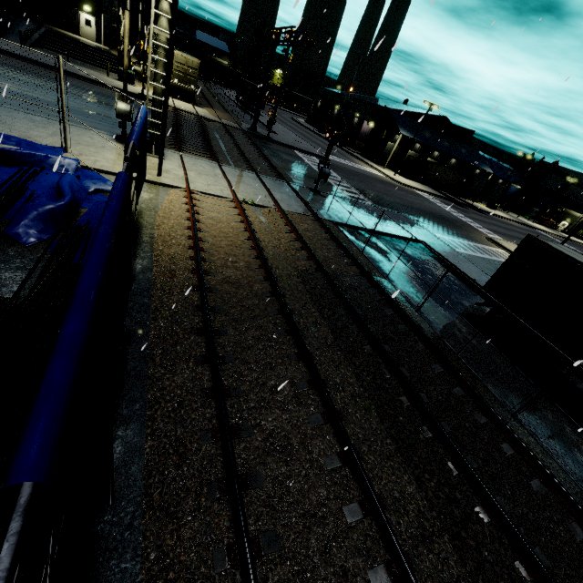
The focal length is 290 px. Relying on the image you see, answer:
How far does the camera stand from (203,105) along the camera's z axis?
35312mm

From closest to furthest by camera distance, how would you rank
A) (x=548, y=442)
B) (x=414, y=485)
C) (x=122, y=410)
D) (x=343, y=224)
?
(x=122, y=410) < (x=414, y=485) < (x=548, y=442) < (x=343, y=224)

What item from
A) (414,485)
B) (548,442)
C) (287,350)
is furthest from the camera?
(548,442)

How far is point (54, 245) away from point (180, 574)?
7315 mm

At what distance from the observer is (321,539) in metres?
4.04

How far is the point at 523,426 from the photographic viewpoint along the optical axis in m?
7.57

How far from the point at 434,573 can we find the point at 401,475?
1309 mm

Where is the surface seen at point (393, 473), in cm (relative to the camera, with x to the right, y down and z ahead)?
(183, 327, 525)

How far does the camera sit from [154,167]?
13211mm

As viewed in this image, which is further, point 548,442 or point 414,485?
point 548,442

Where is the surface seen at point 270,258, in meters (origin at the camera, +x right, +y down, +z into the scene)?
(-0.73, -1.14, 9.98)

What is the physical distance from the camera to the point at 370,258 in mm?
13711

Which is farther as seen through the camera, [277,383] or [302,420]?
[277,383]

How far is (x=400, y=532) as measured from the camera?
175 inches

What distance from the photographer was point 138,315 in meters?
6.29

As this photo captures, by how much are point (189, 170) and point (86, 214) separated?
277 inches

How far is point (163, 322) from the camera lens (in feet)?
20.6

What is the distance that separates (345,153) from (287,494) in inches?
2065

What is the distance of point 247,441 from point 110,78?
119ft

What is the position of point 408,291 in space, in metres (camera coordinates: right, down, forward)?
(4.87, 0.02, 12.12)

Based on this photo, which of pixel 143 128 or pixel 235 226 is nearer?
pixel 143 128

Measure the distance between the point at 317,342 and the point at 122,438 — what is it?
4453 millimetres

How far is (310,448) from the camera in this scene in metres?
5.04
